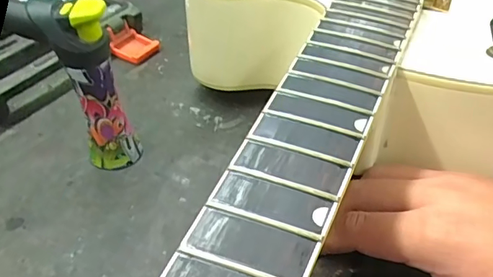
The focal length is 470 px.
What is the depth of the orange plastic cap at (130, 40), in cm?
46.0
